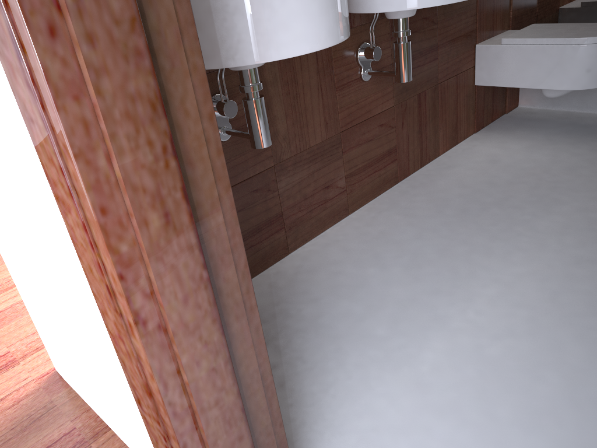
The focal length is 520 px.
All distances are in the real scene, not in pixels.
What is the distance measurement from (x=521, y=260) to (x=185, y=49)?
127 centimetres

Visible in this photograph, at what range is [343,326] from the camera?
1353 mm

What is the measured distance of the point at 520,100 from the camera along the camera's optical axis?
2.70 meters

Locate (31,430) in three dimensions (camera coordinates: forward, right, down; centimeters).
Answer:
(118, -61, 47)

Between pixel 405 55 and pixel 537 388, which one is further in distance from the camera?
pixel 405 55

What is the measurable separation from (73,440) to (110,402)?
20 cm

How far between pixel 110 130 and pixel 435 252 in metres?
1.30

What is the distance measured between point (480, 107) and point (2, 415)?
2208mm

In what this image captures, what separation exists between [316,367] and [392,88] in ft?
3.67

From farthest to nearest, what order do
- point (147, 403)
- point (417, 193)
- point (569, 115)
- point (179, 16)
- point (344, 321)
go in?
point (569, 115) > point (417, 193) > point (344, 321) > point (147, 403) > point (179, 16)

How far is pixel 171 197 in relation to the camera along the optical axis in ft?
1.68

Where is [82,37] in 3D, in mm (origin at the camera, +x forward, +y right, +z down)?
(418, -174, -150)

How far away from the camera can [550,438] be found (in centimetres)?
98

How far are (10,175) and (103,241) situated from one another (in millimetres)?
437

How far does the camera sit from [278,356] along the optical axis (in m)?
1.29

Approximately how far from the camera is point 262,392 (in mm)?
731

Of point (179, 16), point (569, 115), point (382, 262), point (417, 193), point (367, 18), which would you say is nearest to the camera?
point (179, 16)

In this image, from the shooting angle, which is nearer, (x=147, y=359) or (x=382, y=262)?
(x=147, y=359)

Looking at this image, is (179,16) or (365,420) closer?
(179,16)

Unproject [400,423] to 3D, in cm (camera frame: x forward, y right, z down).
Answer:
(106, 21, 41)

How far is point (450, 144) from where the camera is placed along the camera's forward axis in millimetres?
2322

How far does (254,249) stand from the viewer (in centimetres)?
159

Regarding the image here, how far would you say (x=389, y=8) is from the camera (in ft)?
4.51
